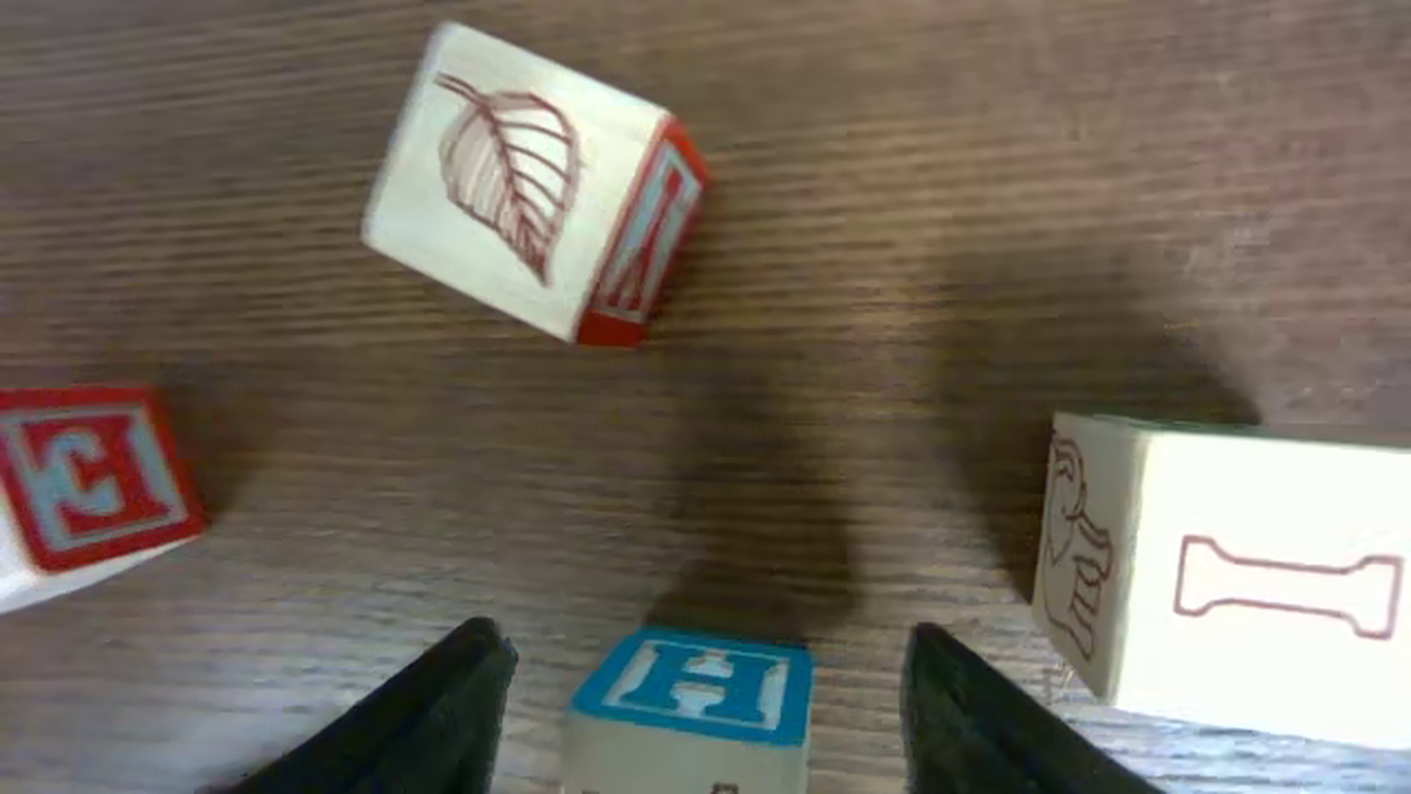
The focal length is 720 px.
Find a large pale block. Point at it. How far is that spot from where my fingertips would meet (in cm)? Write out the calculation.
Where the fingertips would meet: at (697, 657), depth: about 9.5 cm
Large pale block: at (1235, 583), depth: about 7.3 cm
Ahead = object depth - fingertip depth = 7.3 - 9.5 = -2.2 cm
Right of the fingertips: about 5.6 cm
Down from the fingertips: about -1.5 cm
Distance = sqrt(ahead^2 + right^2 + down^2) = sqrt((-2.2)^2 + 5.6^2 + (-1.5)^2) = 6.2 cm
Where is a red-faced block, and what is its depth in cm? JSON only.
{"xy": [78, 486], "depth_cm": 11.3}
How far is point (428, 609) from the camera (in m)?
0.127
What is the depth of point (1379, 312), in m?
0.100
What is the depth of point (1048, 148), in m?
0.107
